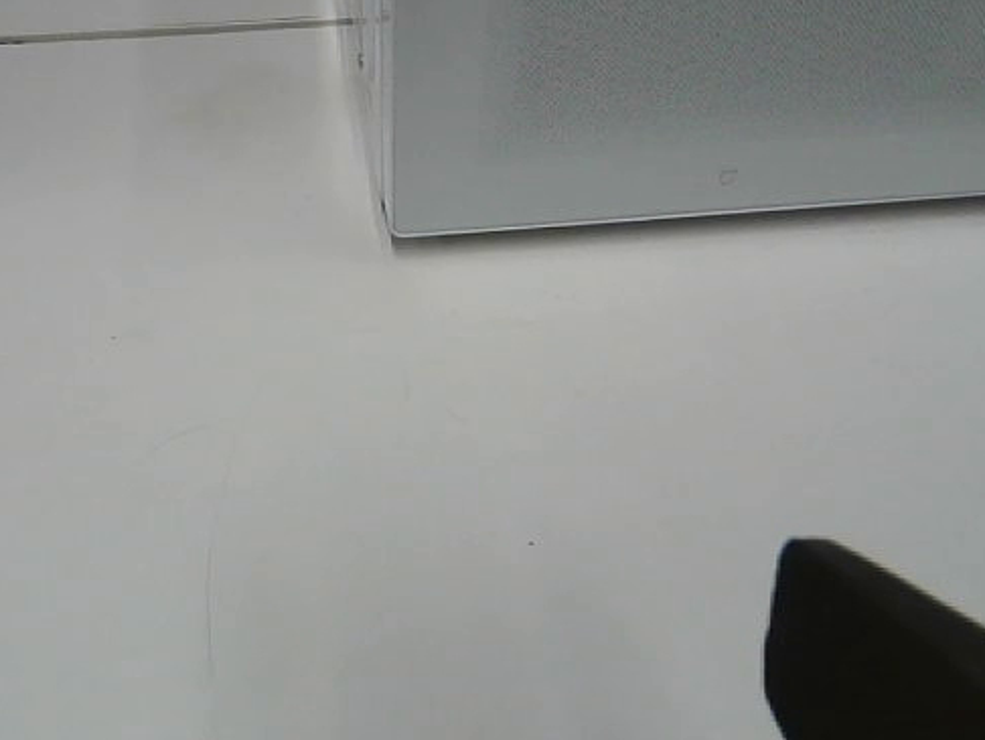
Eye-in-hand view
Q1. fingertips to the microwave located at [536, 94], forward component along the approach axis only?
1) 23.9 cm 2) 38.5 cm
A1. 2) 38.5 cm

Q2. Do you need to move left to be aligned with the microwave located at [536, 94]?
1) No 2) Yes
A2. 1) No

